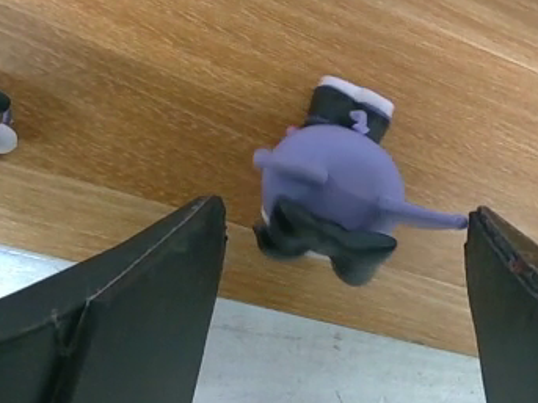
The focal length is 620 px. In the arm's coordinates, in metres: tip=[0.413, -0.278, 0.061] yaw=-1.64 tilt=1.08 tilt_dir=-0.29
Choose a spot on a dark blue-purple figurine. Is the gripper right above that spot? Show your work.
Dark blue-purple figurine: pixel (333, 185)
Spot straight below the gripper: (343, 214)
Offset right in the image ≈ -0.005 m
Offset up in the image ≈ 0.006 m
Image right, in the arm's axes = (cos(yaw), sin(yaw)) = (cos(-1.64), sin(-1.64)) = (-0.069, -0.998)
Image up, in the arm's axes = (-sin(yaw), cos(yaw)) = (0.998, -0.069)
Move = offset right × image right + offset up × image up = -0.005 × (-0.069, -0.998) + 0.006 × (0.998, -0.069) = (0.006, 0.005) m
Goal = tip + move = (0.413, -0.278) + (0.006, 0.005) = (0.419, -0.273) m
Length of the move = √(0.006² + 0.005²) = 0.008 m
Lined up (within 0.02 m)? 0.008 < 0.02, so yes
